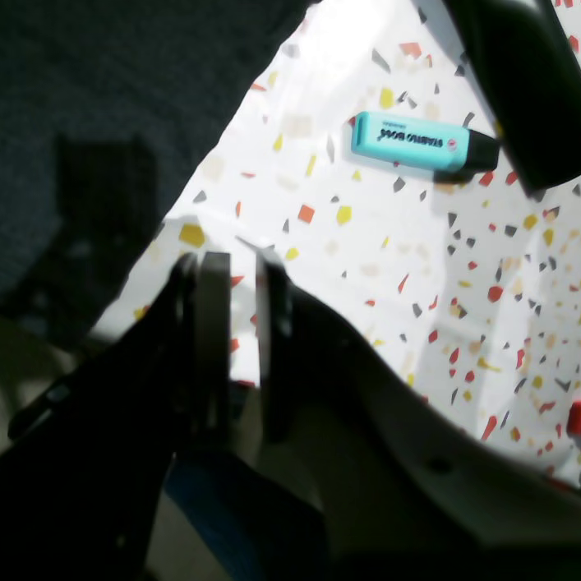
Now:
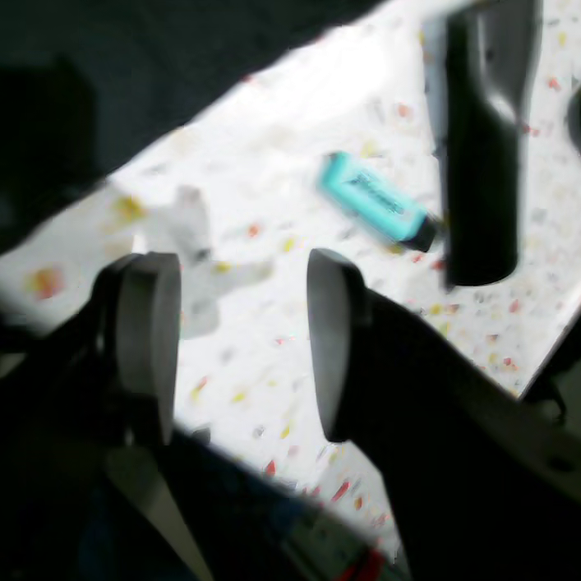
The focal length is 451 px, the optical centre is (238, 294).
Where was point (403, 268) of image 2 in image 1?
[474, 194]
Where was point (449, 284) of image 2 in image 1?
[535, 191]
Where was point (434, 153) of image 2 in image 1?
[457, 72]
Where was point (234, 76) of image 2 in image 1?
[233, 95]
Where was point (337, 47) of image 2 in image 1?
[319, 22]
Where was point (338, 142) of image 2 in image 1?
[355, 106]
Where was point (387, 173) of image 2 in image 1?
[416, 113]
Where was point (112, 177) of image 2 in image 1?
[167, 217]
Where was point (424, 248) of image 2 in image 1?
[490, 166]
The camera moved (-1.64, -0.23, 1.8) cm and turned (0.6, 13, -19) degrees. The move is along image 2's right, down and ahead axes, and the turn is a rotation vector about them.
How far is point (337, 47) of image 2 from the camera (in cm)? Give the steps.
In image 1: (319, 22)
Lens distortion: small
Corrected for the turn = (319, 22) rotated by (-0.6, -13, 19) degrees = (297, 61)
Parallax in x = 297 - 337 = -40 px
Pixels from centre = 297 - 238 = 59 px
Depth = (focal length * move right - pixels from centre * move ahead) / parallax = (451 * (-1.64) - 59 * 1.8) / (-40) = (-739.64 - 106.2) / (-40) = -845.84 / (-40) = 21.1 cm
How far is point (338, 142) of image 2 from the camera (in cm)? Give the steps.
In image 1: (355, 106)
Lens distortion: small
Corrected for the turn = (355, 106) rotated by (-0.6, -13, 19) degrees = (302, 149)
Parallax in x = 302 - 338 = -36 px
Pixels from centre = 302 - 238 = 64 px
Depth = (focal length * move right - pixels from centre * move ahead) / parallax = (451 * (-1.64) - 64 * 1.8) / (-36) = (-739.64 - 115.2) / (-36) = -854.84 / (-36) = 23.7 cm
